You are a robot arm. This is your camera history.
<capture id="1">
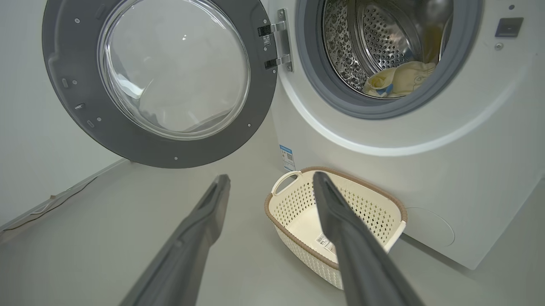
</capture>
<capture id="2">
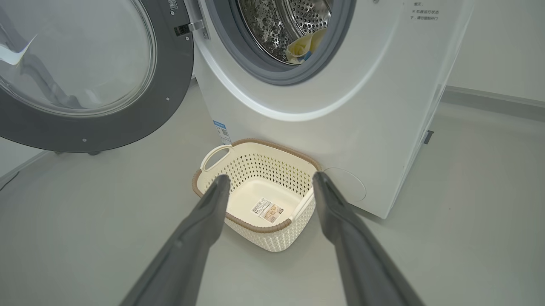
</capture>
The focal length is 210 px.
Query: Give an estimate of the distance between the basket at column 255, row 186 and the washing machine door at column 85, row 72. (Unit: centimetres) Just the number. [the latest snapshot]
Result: 47.3
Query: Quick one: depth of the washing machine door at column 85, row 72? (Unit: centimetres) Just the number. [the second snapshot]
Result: 37.6
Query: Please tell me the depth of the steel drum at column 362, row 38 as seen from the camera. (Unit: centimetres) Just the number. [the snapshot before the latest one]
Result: 65.4
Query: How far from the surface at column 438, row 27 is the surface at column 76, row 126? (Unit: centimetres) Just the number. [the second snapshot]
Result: 62.7
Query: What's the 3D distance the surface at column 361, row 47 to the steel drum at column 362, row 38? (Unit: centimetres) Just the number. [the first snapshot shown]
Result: 2.7
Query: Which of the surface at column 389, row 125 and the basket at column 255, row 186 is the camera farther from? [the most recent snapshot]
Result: basket at column 255, row 186
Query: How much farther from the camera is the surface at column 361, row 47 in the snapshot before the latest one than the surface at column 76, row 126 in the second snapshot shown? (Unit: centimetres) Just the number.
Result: 24.1
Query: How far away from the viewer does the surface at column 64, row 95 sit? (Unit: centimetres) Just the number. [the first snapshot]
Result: 36.2
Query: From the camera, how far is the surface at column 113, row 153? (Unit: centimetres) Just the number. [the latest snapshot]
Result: 94.4
